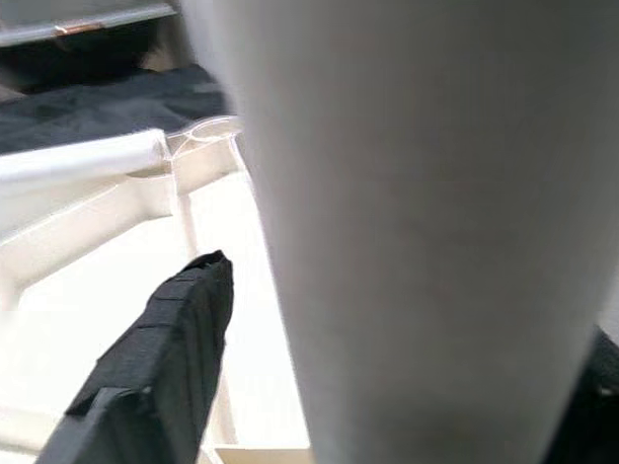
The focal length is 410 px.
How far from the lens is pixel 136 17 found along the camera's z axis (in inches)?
30.86

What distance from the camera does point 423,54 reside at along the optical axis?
4.2cm

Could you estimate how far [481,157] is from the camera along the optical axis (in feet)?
0.144

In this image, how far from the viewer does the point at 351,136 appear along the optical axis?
0.153 feet

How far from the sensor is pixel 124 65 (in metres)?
0.829

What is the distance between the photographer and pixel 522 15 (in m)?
0.038

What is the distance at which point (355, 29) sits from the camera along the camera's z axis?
4.2 cm

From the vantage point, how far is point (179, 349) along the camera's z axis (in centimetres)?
6.7

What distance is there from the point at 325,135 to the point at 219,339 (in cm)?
5.5

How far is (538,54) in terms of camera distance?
39 mm

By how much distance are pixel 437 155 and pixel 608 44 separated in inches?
0.73

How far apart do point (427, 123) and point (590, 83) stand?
0.63 inches

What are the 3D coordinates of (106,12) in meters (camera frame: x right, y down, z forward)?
(-0.390, -0.422, 0.779)

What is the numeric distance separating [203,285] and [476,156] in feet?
0.198

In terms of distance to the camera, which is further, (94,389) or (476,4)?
(94,389)

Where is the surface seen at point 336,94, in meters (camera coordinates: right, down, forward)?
(0.003, -0.015, 0.046)

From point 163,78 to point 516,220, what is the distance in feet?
2.475

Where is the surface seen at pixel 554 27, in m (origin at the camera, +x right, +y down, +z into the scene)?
(0.023, -0.019, 0.038)
